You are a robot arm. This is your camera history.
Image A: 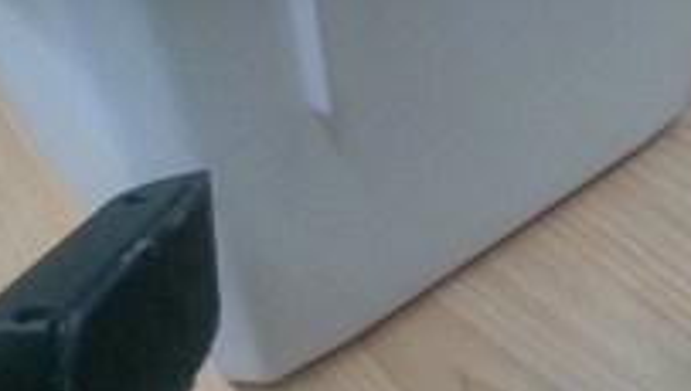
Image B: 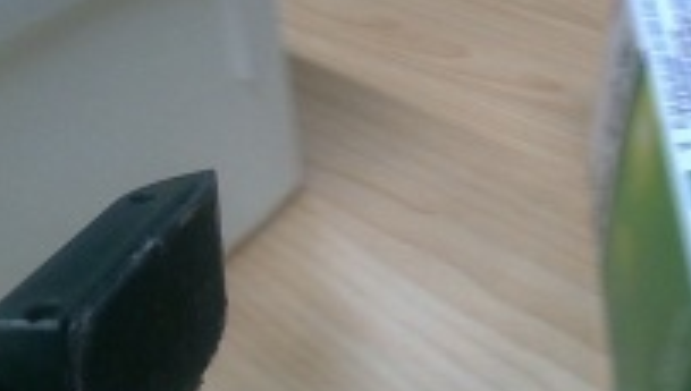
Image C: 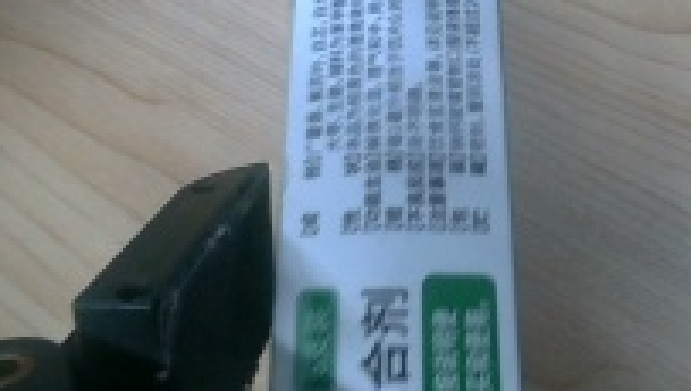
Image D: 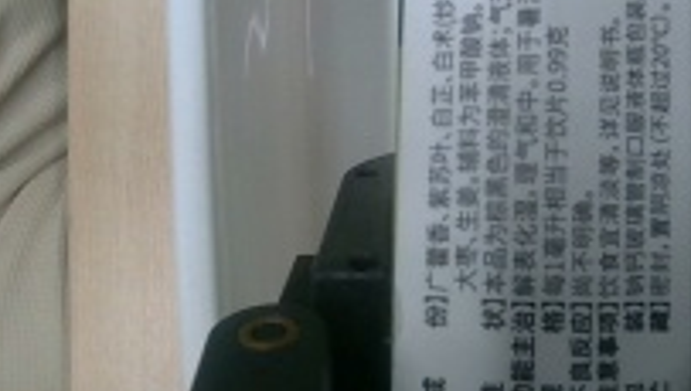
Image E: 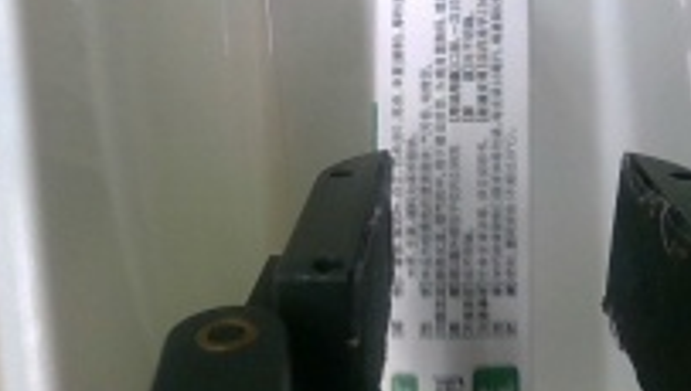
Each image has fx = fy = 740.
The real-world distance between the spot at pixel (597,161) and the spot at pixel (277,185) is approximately 100mm.
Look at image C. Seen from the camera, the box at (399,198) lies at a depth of 85mm.
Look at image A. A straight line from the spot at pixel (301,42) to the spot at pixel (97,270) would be 54mm long.
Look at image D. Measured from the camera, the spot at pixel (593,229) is 70mm away.
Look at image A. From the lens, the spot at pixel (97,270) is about 74mm away.
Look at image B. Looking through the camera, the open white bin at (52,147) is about 186mm away.
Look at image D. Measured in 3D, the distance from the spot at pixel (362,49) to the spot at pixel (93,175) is 107mm.
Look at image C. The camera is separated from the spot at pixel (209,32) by 210mm.
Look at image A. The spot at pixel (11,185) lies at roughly 236mm from the camera.
